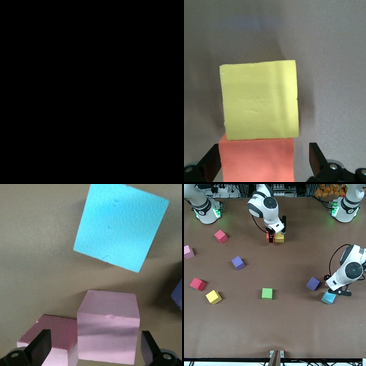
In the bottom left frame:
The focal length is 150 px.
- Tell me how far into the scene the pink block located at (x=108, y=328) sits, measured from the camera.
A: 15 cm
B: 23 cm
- A
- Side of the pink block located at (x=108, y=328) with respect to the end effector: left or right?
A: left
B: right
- B
